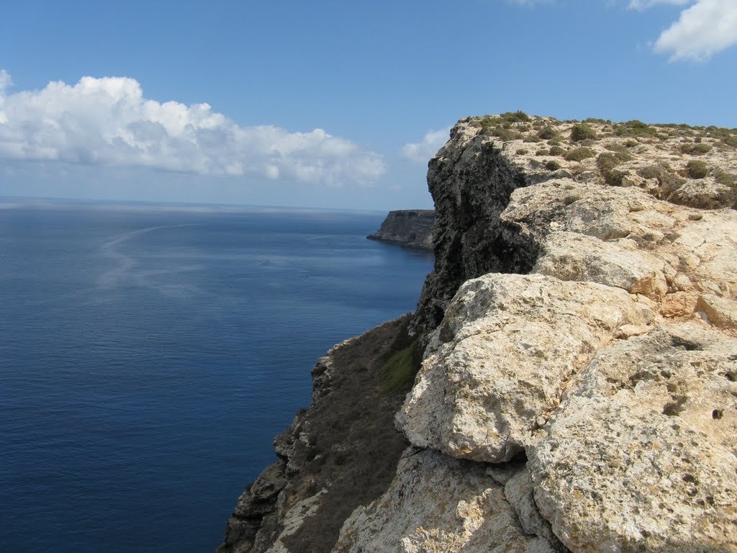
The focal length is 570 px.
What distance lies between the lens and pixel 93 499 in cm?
5581

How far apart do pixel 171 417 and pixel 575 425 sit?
69.5m

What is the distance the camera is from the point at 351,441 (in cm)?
3722

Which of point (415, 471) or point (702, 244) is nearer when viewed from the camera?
point (415, 471)

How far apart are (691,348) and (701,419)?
2395 millimetres

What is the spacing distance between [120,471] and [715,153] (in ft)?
200

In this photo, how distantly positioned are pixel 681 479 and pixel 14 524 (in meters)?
59.4

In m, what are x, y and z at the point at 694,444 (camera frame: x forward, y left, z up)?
(9.90, -5.68, -2.93)

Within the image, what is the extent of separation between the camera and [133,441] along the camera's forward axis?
66188mm

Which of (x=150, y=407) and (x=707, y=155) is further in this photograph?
(x=150, y=407)

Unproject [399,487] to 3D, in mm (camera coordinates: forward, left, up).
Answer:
(13773, -742, -5107)

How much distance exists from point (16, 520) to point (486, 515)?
56.5 meters

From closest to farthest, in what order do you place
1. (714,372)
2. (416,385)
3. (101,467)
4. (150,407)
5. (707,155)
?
(714,372) → (416,385) → (707,155) → (101,467) → (150,407)

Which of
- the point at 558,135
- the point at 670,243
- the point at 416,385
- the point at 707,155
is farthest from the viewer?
the point at 558,135

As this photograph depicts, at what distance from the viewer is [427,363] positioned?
14.4m

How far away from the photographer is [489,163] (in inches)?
1425

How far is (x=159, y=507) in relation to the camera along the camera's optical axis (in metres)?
55.6

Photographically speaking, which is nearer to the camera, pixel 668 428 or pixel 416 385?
pixel 668 428

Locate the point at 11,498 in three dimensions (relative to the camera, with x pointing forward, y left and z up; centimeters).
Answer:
(5450, 3423, -2131)

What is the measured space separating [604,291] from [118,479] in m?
58.3

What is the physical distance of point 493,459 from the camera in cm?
1166

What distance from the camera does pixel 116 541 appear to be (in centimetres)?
5041

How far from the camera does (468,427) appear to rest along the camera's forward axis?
466 inches
